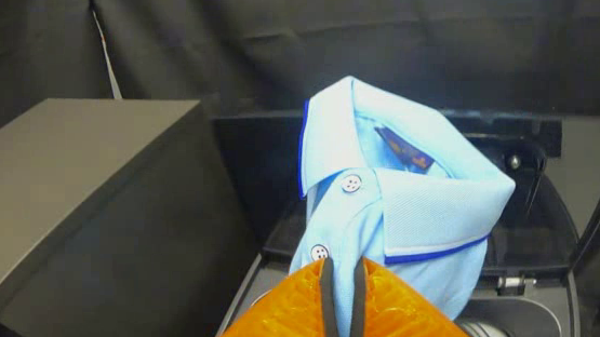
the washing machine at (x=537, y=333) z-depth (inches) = 10
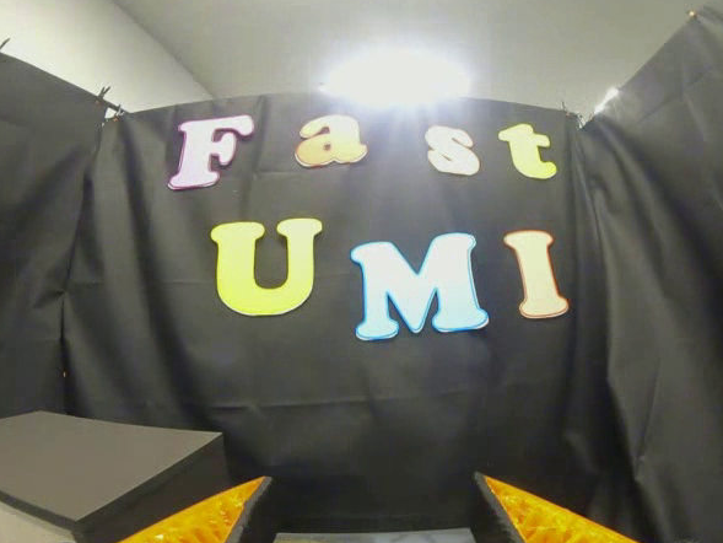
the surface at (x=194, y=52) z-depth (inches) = 79
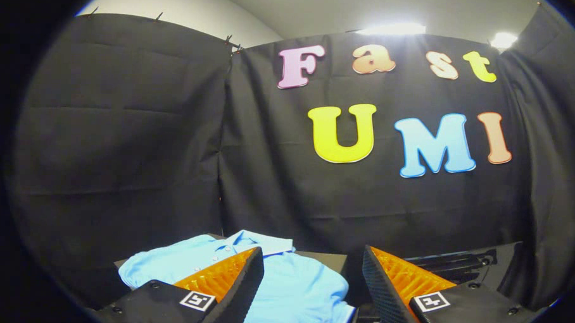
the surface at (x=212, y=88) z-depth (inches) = 41
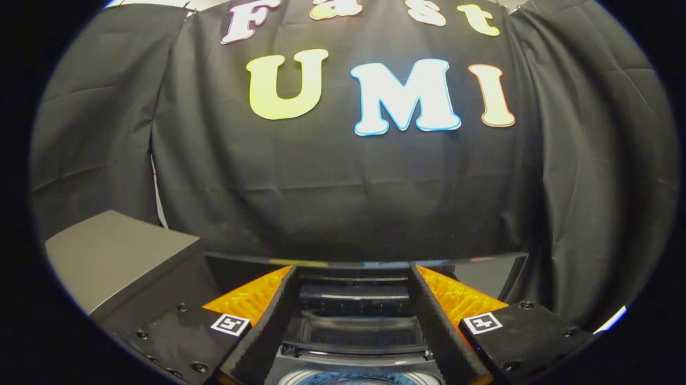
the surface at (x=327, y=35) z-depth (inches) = 26
